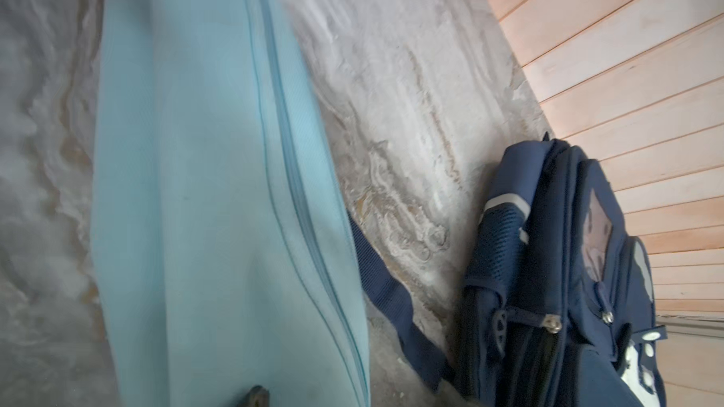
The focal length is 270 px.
Which side of the strap at (386, 291), left or right, should a spoon go if it must sit between the strap at (386, 291) and the zip slider at (607, 312) in the picture?
(A) left (B) right
(B) right
If the robot's leftward approach in the camera view was meant to end in line with the zip slider at (607, 312), which error did it make, stopped short or overshot?
(A) overshot (B) stopped short
(A) overshot
Judging sizes from this photo as if everything were the same distance away, would you overestimate or underestimate the size of the zip slider at (607, 312) relative to the zipper at (300, 201)?
(A) underestimate (B) overestimate
(A) underestimate
Would a student be correct in claiming the camera is closer to the zipper at (300, 201) than to the zip slider at (607, 312)?
(A) no (B) yes
(B) yes
